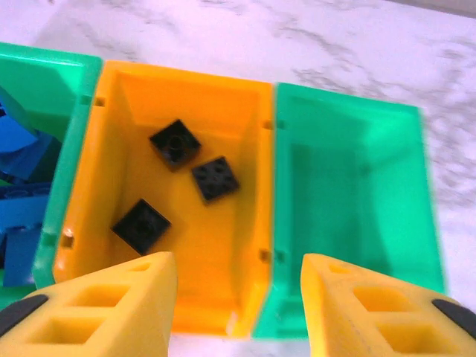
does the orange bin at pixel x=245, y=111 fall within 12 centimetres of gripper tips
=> no
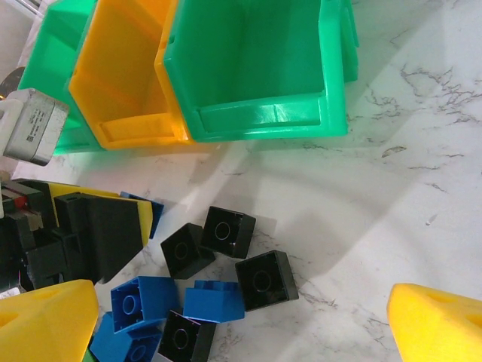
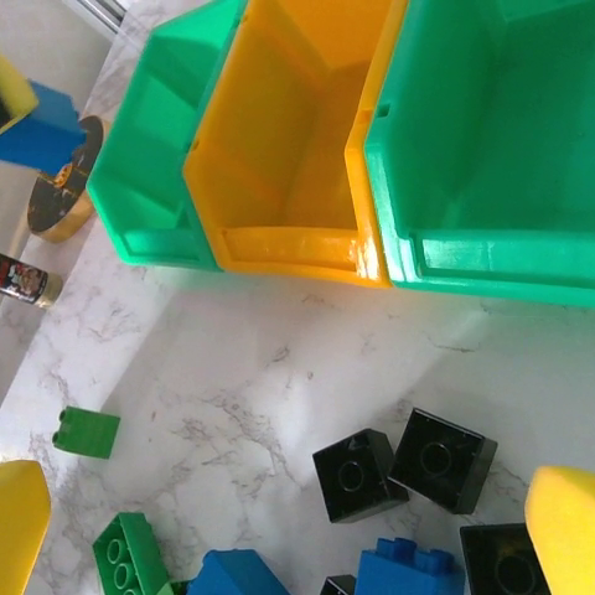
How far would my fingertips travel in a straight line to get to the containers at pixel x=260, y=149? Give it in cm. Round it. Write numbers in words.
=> twenty-five centimetres
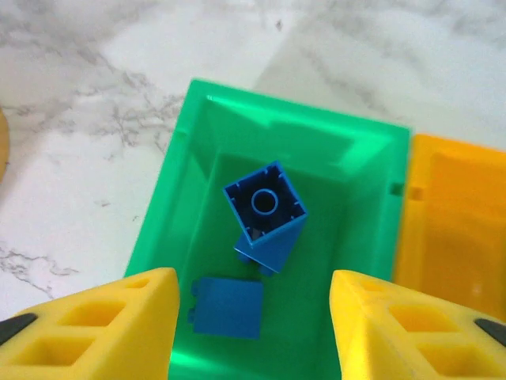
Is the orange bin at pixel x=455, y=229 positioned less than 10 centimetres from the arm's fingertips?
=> no
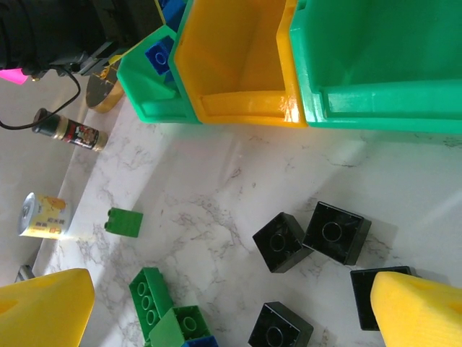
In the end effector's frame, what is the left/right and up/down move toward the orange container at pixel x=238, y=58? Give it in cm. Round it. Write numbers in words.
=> right zero centimetres; up six centimetres
